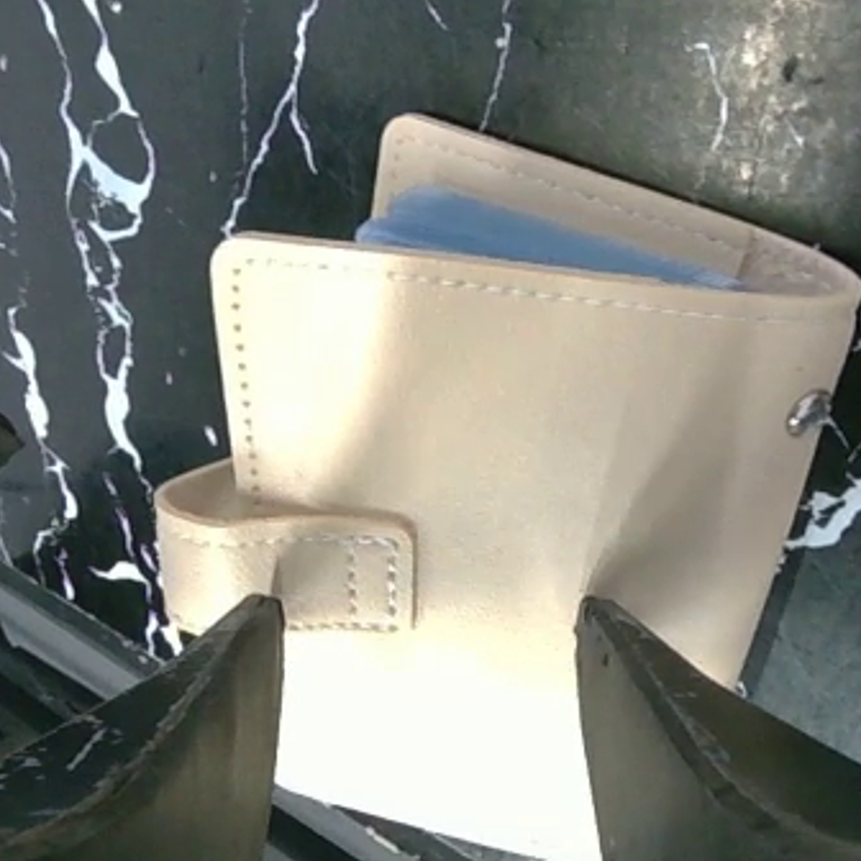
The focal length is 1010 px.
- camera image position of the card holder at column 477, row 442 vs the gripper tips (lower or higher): higher
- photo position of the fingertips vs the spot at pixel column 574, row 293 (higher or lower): lower
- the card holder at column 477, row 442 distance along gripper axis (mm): 12
